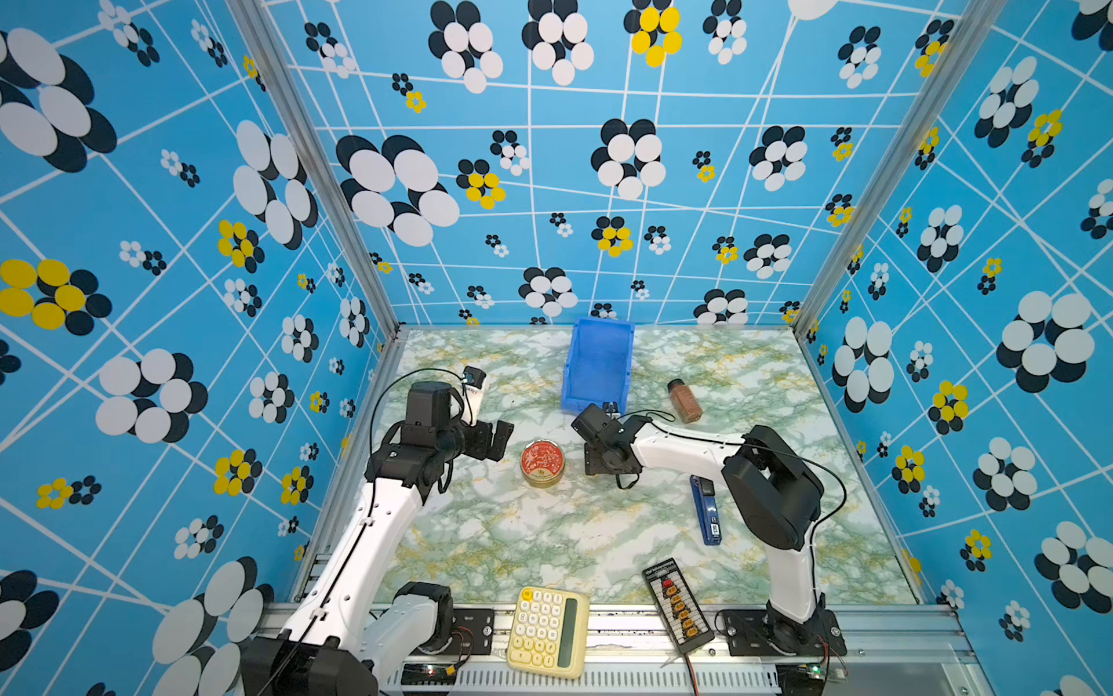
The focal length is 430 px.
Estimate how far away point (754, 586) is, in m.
0.797
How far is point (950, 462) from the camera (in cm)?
77.4
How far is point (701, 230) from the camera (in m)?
1.029
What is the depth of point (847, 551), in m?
0.838
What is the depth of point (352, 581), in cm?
43.3
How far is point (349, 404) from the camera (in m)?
1.057
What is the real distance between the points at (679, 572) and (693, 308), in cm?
71.3
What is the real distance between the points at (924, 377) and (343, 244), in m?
1.283
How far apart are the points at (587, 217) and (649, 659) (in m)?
0.900
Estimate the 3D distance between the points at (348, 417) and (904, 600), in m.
1.228
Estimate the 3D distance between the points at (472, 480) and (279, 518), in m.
0.361
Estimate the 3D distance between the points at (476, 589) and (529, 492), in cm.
20.7
